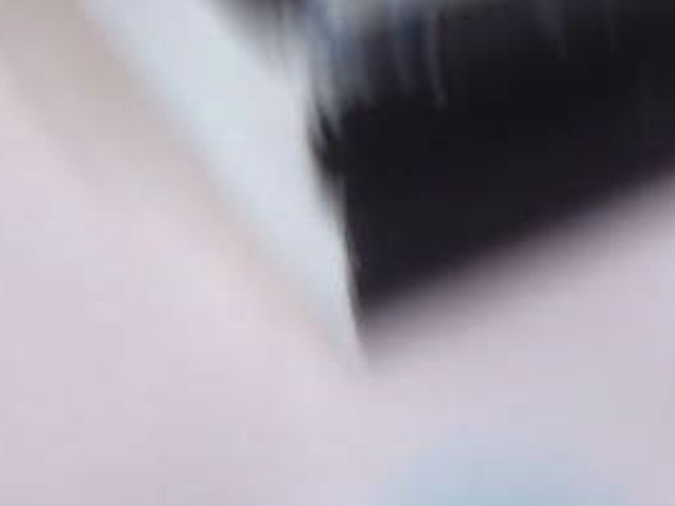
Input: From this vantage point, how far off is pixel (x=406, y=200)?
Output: 215 mm
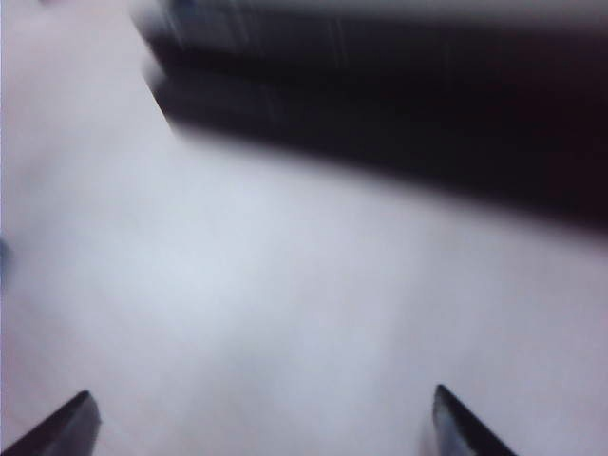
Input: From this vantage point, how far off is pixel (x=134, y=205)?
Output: 206 mm
